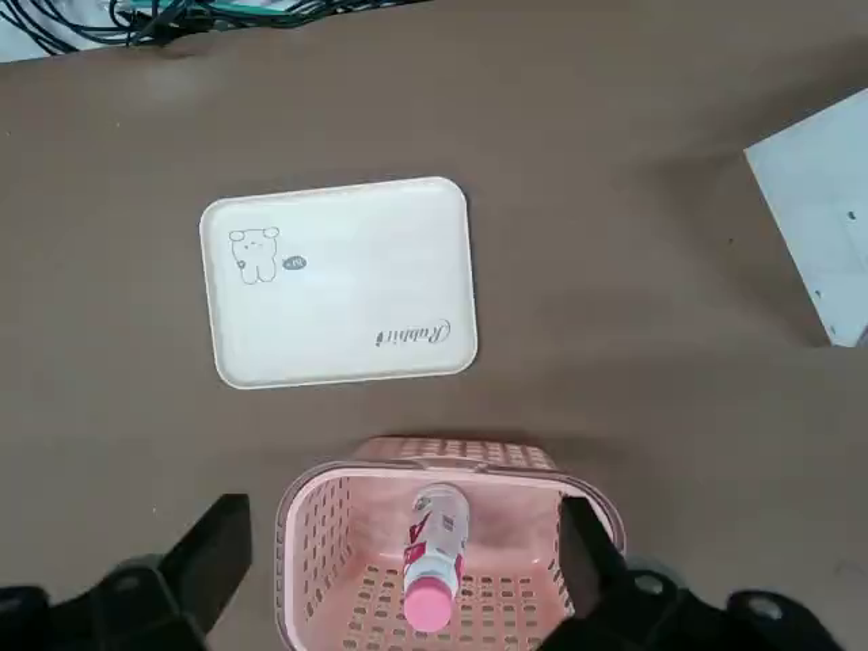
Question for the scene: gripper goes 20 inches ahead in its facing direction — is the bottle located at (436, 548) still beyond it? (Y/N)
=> N.
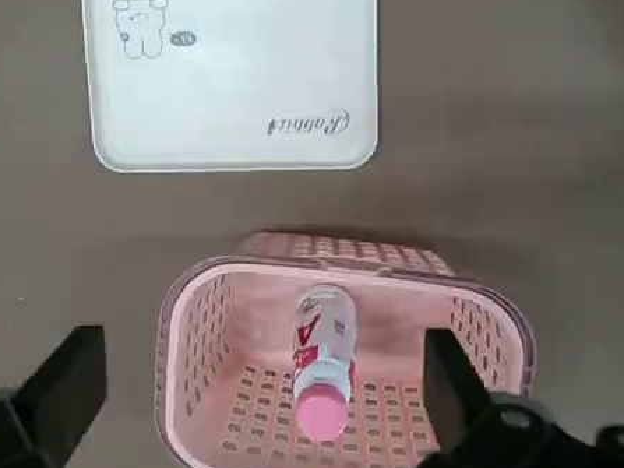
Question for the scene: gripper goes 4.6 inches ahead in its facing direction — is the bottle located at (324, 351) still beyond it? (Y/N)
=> Y.
